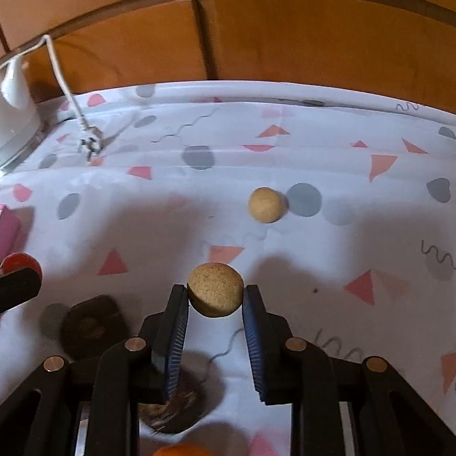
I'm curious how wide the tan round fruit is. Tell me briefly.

Around 0.025m across.

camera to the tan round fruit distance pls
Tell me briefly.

0.115m or so.

